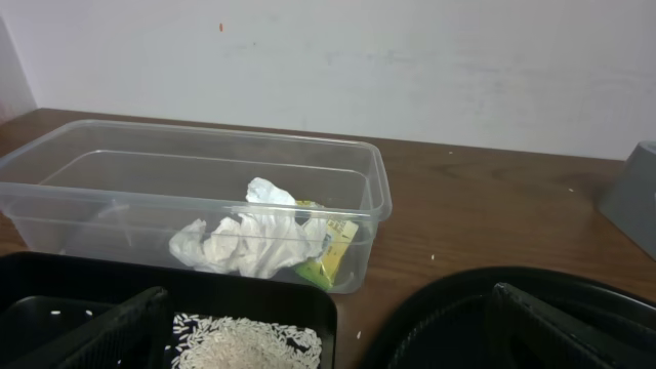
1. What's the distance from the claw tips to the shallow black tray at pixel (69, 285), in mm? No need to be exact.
The distance separating the shallow black tray at pixel (69, 285) from the fingertips is 278 millimetres.
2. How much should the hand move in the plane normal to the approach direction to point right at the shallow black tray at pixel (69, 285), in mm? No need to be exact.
To center the shallow black tray at pixel (69, 285) on the tool axis, the gripper moves 212 millimetres to the left and 119 millimetres down.
